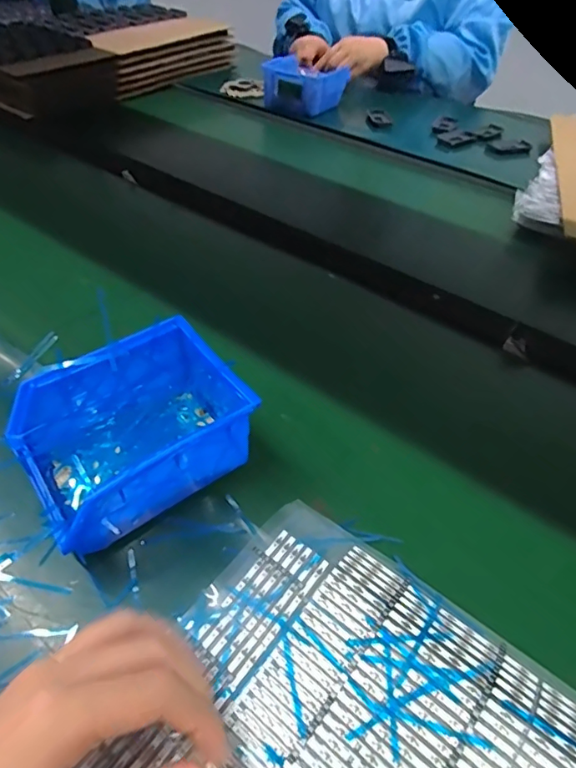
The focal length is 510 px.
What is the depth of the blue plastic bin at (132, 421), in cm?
34.9
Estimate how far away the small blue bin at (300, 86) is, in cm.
93.5
